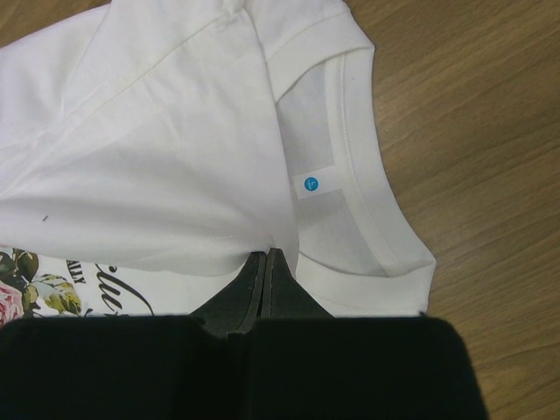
Is the gripper going to be short of the white tee seen at (146, 159) even after moving 20 centimetres in the direction it points? Answer: no
does the gripper need to shift right to line up with the white tee seen at (146, 159) Answer: no
Camera distance of the small round blue label in cm? No need to be exact. Answer: It's about 22 centimetres away.
